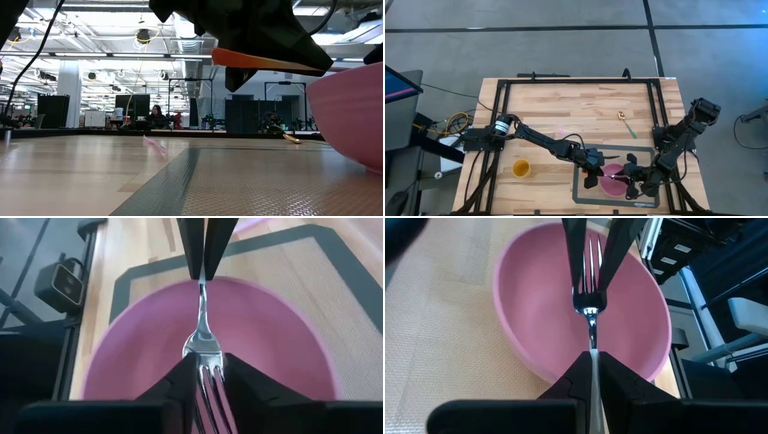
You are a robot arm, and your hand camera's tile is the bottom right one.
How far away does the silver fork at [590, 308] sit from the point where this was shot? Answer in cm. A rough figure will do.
Approx. 11 cm.

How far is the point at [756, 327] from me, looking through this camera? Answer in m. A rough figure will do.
Approx. 0.56 m.

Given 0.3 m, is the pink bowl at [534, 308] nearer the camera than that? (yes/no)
Yes.

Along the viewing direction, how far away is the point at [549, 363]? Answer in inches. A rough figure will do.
Approx. 7 in.

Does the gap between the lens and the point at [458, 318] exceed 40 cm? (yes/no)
No.

